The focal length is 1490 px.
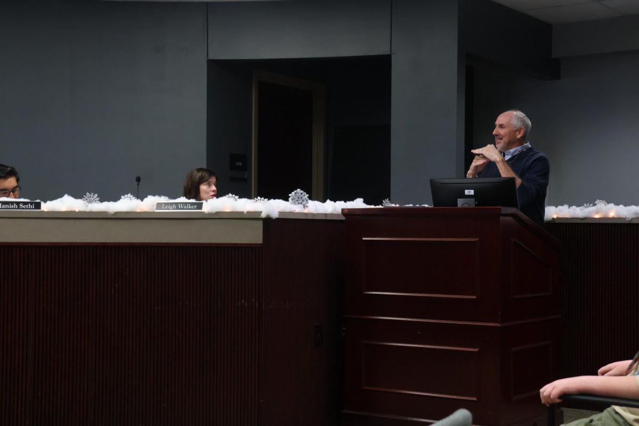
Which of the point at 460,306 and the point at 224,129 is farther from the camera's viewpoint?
the point at 224,129

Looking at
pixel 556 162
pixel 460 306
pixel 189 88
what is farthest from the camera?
pixel 556 162

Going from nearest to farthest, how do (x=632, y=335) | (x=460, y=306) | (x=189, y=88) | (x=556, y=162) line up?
(x=460, y=306) < (x=632, y=335) < (x=189, y=88) < (x=556, y=162)

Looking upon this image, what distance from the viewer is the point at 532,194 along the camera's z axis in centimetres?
788

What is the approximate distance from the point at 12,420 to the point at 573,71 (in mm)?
10840

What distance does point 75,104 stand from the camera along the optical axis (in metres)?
13.6

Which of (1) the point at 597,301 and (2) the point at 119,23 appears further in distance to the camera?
(2) the point at 119,23

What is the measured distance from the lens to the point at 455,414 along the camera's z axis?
6.72ft

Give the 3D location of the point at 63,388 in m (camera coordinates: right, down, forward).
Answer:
(-1.12, 0.77, 6.56)

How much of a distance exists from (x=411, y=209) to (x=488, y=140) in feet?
34.7

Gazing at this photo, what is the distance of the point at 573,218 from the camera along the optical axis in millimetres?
8664

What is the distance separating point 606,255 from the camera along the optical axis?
8547 millimetres

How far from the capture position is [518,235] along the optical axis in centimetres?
686

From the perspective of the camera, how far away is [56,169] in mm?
13469

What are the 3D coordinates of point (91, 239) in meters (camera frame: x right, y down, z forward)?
(-1.01, 0.12, 6.63)

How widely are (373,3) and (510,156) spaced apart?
4.89 meters

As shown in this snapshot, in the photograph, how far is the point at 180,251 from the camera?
6535mm

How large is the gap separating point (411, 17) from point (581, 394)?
9425mm

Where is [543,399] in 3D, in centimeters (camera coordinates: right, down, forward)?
(58, 48, 383)

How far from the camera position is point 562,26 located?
15.7m

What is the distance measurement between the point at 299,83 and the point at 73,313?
31.8 ft

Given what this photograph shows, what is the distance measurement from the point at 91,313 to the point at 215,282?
58cm

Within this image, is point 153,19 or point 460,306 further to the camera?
point 153,19
